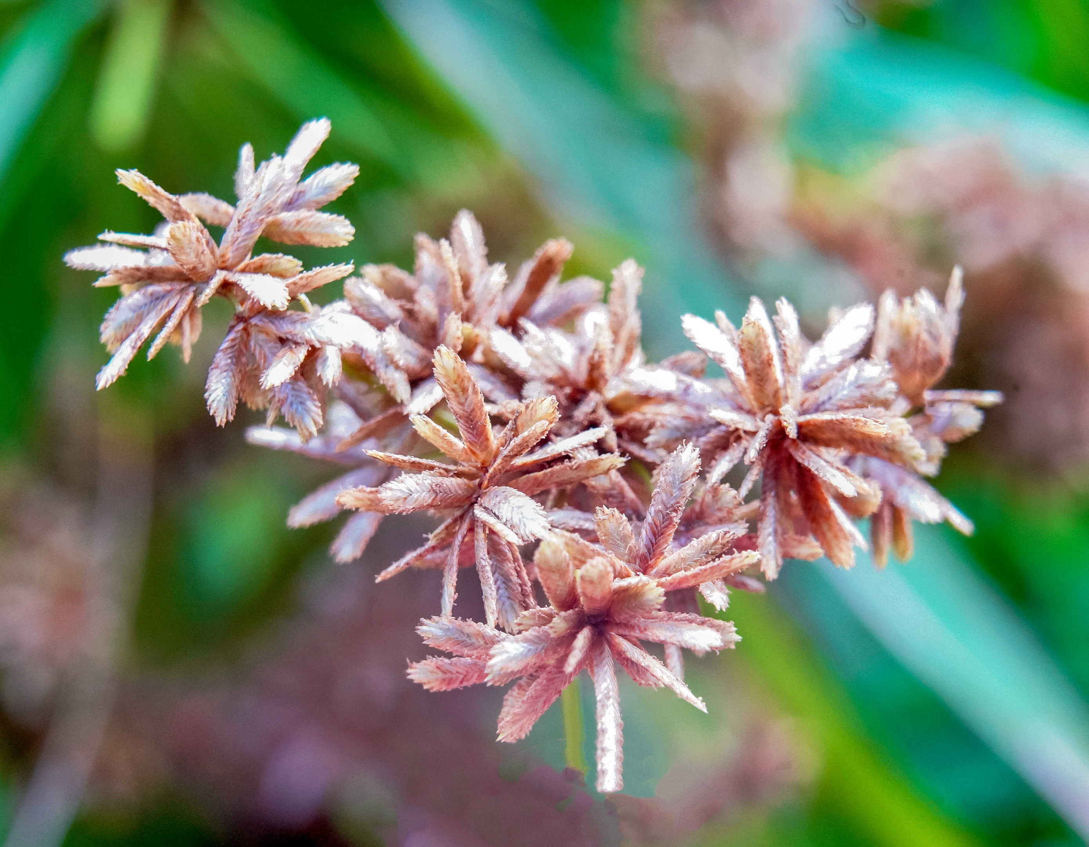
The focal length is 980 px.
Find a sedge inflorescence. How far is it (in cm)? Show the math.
Position in the image: (549, 428)
Edge pixels: (66, 257), (967, 532)
Apparent size = √((967 − 66)² + (532 − 257)²) = 942 px
Physical size ≈ 5.2 cm
Depth = focal length × physical size ÷ apparent size = 980 × 5.2 ÷ 942 = 5.4 cm
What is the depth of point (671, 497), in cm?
5.0
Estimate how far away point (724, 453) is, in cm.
5.4
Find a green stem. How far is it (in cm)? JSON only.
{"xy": [573, 727], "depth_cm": 6.5}
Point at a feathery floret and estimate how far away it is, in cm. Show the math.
Position in the image: (595, 618)
Edge pixels: (435, 690), (729, 533)
Apparent size = √((729 − 435)² + (690 − 533)²) = 333 px
Physical size ≈ 1.7 cm
Depth = focal length × physical size ÷ apparent size = 980 × 1.7 ÷ 333 = 5.0 cm
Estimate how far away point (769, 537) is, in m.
0.053
